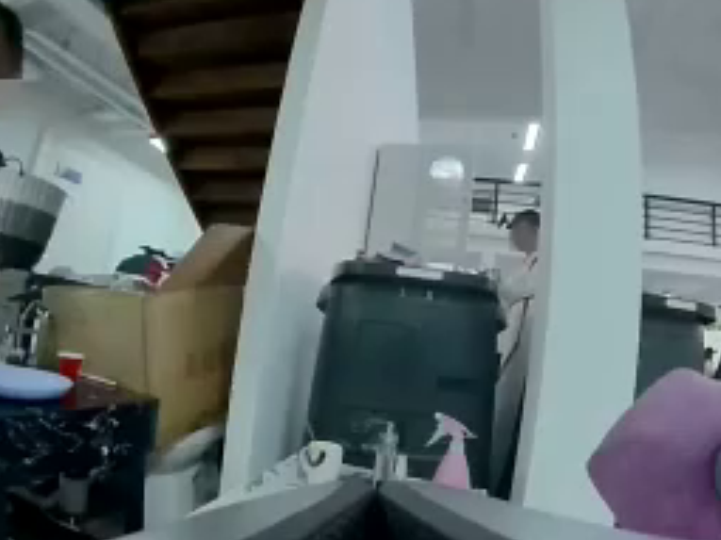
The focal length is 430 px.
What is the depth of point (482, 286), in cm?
123.4
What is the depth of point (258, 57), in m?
2.27
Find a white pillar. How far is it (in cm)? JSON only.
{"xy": [561, 230], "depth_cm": 95.0}
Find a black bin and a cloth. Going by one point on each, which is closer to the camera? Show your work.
Black bin: pixel (402, 354), depth: about 123.5 cm
Cloth: pixel (680, 459), depth: about 14.4 cm
Depths: 14.4 < 123.5
Closer: cloth
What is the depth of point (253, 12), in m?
2.06
